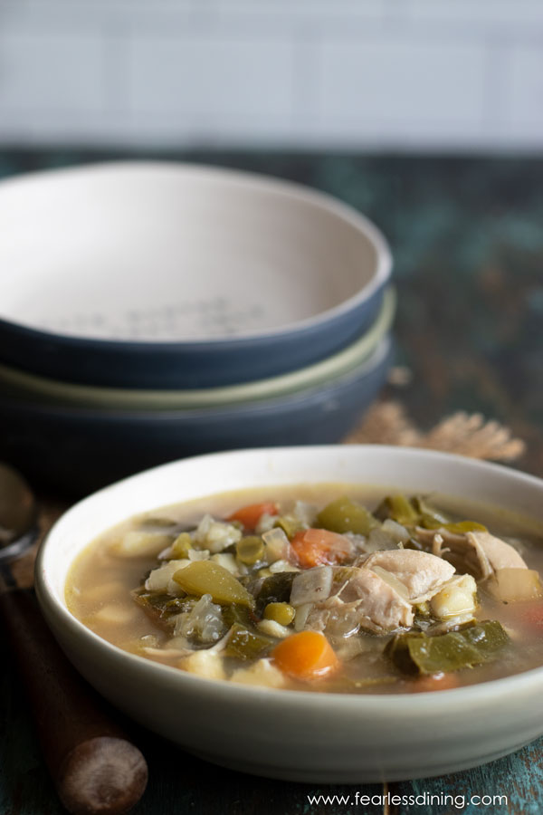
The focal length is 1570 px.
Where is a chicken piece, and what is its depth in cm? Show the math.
Location: (361, 607)
Opposite edges: (309, 615), (407, 600)
Size in pixels = √((407 - 309)² + (615 - 600)²) = 99 px
Physical size ≈ 2.8 cm
Distance from the camera = focal length × physical size / size in pixels = 1570 × 2.8 / 99 = 44.4 cm
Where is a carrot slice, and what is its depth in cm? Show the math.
Location: (306, 656)
Opposite edges: (271, 652), (338, 660)
Size in pixels = √((338 - 271)² + (660 - 652)²) = 67 px
Physical size ≈ 1.8 cm
Distance from the camera = focal length × physical size / size in pixels = 1570 × 1.8 / 67 = 42.2 cm
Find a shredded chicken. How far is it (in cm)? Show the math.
Location: (472, 551)
Opposite edges: (417, 536), (527, 566)
Size in pixels = √((527 - 417)² + (566 - 536)²) = 114 px
Physical size ≈ 3.4 cm
Distance from the camera = focal length × physical size / size in pixels = 1570 × 3.4 / 114 = 46.8 cm
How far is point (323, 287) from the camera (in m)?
0.686
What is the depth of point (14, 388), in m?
0.556
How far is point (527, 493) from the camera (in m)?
0.499
